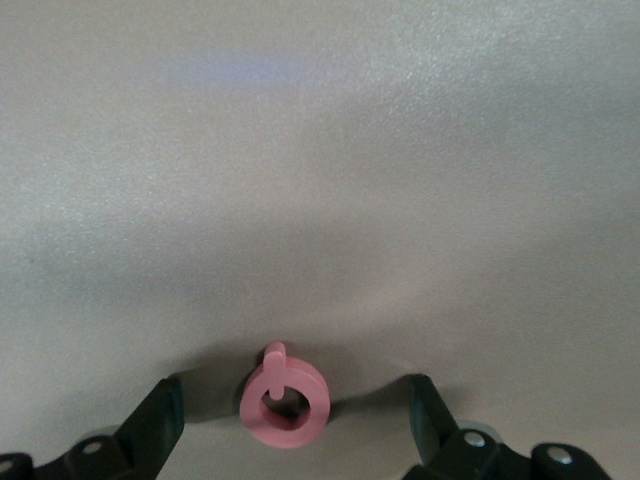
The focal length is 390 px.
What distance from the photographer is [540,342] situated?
0.461ft

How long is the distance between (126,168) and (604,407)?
7.65 inches

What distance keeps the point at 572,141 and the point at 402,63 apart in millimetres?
62

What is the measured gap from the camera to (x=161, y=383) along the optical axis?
14.0 centimetres

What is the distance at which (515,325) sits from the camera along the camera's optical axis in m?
0.139

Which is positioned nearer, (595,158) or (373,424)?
(595,158)

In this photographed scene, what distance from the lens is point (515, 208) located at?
13.1cm

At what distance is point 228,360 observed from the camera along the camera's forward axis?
143mm

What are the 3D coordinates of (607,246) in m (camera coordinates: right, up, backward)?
(0.099, -0.002, -0.133)

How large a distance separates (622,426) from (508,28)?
0.496 ft

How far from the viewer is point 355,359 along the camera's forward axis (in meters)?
0.142

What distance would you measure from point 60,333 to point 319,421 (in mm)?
100

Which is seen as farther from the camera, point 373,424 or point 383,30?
point 373,424

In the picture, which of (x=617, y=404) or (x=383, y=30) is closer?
(x=383, y=30)

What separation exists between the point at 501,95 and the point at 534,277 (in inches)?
2.49

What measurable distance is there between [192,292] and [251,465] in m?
0.074

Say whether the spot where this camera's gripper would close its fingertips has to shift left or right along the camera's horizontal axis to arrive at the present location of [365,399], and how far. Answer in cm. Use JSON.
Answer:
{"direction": "right", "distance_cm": 2.7}

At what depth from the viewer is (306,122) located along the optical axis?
0.126 metres

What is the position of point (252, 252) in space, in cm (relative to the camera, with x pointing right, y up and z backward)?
(-2.4, -0.4, -13.4)

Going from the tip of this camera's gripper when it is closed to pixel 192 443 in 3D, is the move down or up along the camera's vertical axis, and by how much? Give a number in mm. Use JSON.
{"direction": "down", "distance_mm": 19}

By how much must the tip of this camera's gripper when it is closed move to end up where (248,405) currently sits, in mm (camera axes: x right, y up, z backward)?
(-15, 1, 26)

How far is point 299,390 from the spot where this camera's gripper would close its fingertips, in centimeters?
2.9

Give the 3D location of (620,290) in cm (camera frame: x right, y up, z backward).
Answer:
(10.6, -1.7, -13.6)

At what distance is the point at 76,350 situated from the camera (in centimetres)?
14.3

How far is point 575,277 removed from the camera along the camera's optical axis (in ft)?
0.445
